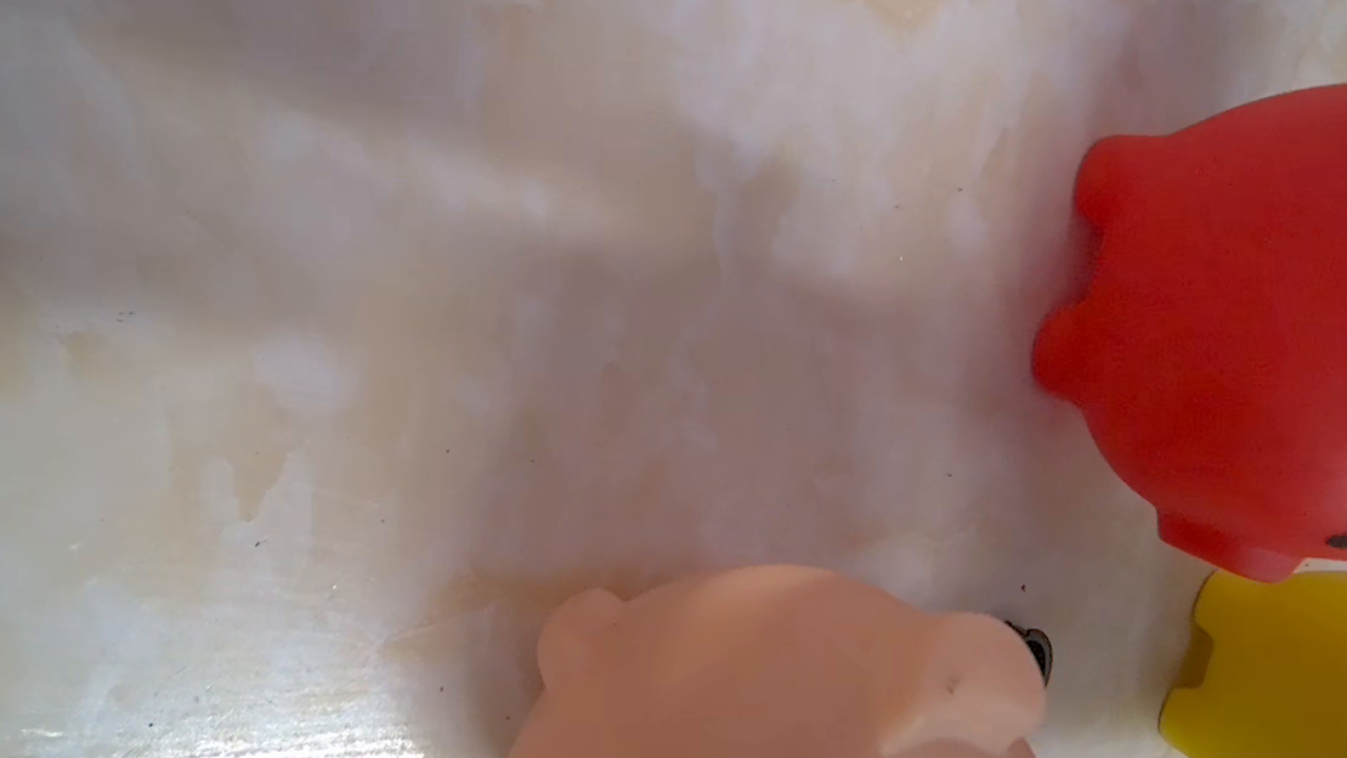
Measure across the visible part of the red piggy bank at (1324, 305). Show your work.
True size ≈ 10.5 cm
Edge pixels: (1306, 90), (1346, 557)
Apparent size = √((1346 - 1306)² + (557 - 90)²) = 469 px
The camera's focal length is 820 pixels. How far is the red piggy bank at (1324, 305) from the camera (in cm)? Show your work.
Depth = focal length · true size / apparent size = 820 · 10.5 / 469 = 18.4 cm
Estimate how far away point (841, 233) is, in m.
0.201
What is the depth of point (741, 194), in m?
0.184
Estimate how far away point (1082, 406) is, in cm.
23.7
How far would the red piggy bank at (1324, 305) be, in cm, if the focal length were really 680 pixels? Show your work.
Depth = focal length · true size / apparent size = 680 · 10.5 / 469 = 15.2 cm
